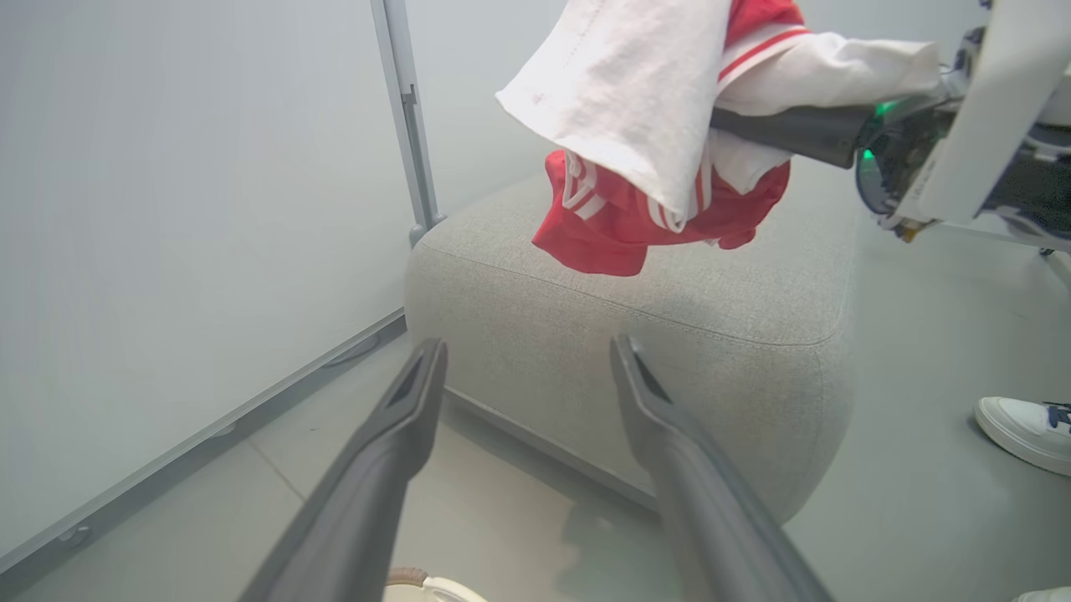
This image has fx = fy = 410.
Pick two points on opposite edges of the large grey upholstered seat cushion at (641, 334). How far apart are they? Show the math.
Physical size ~ 50.5 cm
Endpoints: (409, 326), (847, 342)
Size in pixels = sqrt((847 - 409)**2 + (342 - 326)**2) = 438 px
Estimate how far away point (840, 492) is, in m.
0.528
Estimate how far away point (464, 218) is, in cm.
56.6
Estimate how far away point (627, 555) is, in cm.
49.0
